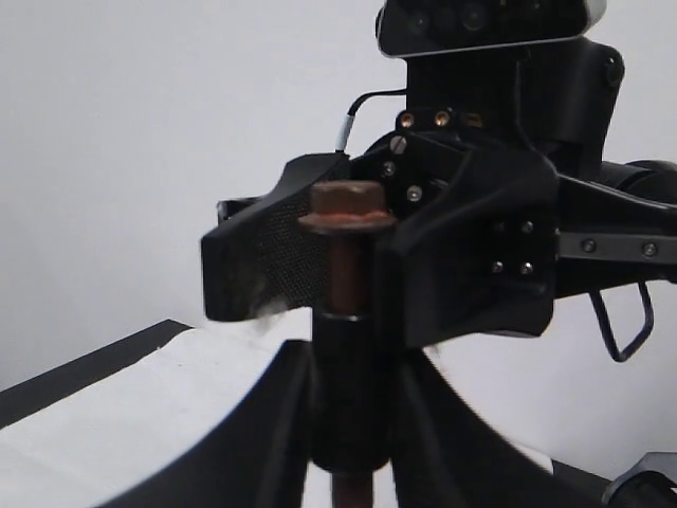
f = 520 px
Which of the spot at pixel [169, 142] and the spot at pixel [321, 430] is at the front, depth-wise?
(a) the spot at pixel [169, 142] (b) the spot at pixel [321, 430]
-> (b) the spot at pixel [321, 430]
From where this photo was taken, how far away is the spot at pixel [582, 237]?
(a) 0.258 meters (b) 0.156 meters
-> (b) 0.156 meters
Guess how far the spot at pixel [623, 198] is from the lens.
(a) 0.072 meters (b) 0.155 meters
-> (b) 0.155 meters
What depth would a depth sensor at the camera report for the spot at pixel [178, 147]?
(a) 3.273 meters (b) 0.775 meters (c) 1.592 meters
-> (b) 0.775 meters
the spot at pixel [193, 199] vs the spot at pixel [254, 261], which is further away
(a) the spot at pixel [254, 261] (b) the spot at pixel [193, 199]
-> (b) the spot at pixel [193, 199]
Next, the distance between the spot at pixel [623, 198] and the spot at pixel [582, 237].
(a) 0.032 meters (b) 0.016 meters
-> (b) 0.016 meters
